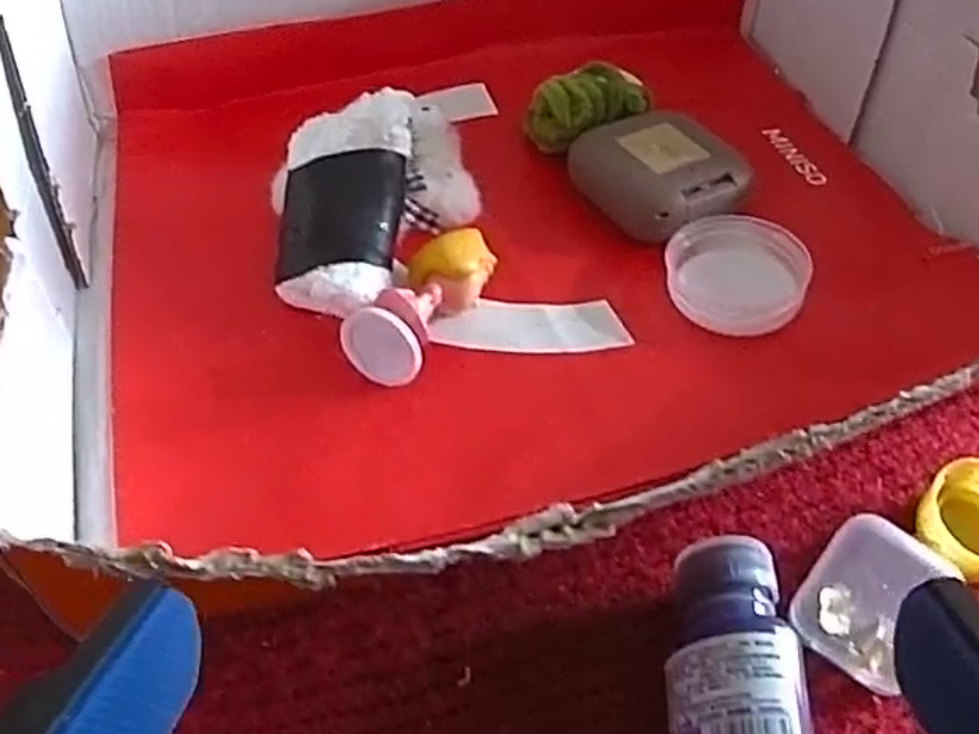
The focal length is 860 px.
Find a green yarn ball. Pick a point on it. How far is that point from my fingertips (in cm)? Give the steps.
Where the fingertips would meet: at (543, 567), depth ≈ 13.1 cm
Green yarn ball: at (586, 100), depth ≈ 26.6 cm
Ahead = object depth - fingertip depth = 26.6 - 13.1 = 13.5 cm
Right of the fingertips ≈ 1.3 cm
Down from the fingertips ≈ -11.2 cm
Total distance = √(ahead² + right² + down²) = √(13.5² + 1.3² + (-11.2)²) = 17.6 cm
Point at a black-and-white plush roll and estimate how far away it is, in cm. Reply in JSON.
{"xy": [348, 212], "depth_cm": 21.6}
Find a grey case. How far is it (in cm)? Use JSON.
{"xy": [659, 177], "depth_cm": 24.7}
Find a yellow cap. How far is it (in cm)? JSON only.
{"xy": [975, 500], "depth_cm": 19.3}
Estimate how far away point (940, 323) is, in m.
0.23
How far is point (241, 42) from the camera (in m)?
0.28
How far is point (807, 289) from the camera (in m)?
0.23
